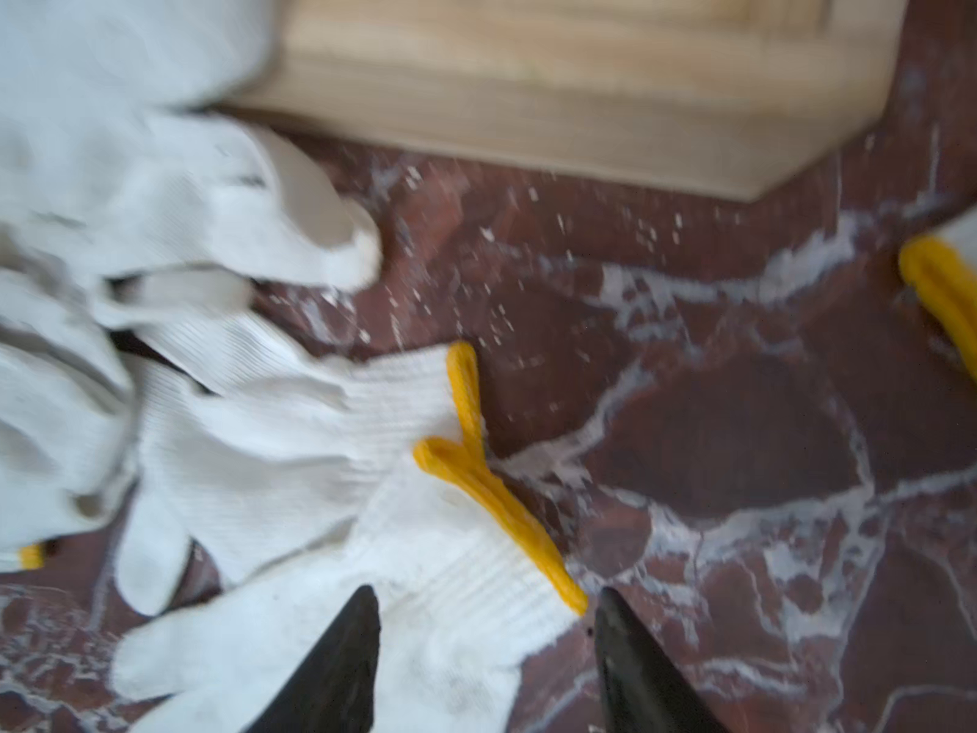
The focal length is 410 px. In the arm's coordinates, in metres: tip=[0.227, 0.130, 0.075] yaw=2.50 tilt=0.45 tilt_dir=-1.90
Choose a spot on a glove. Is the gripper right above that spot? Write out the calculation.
Glove: pixel (457, 558)
Where the gripper would land: (504, 525)
Gap right in the picture ~ -0.016 m
Gap up in the picture ~ -0.013 m
Picture right, in the arm's axes = (cos(yaw), sin(yaw)) = (cos(2.50), sin(2.50)) = (-0.801, 0.598)
Picture up, in the arm's axes = (-sin(yaw), cos(yaw)) = (-0.598, -0.801)
Move = gap right * picture right + gap up * picture up = -0.016 * (-0.801, 0.598) + (-0.013) * (-0.598, -0.801) = (0.021, 0.001) m
New position = tip + move = (0.227, 0.130) + (0.021, 0.001) = (0.248, 0.131) m
Distance to move = sqrt(0.021**2 + 0.001**2) = 0.021 m
Lined up (within 0.02 m)? 0.021 >= 0.02, so no
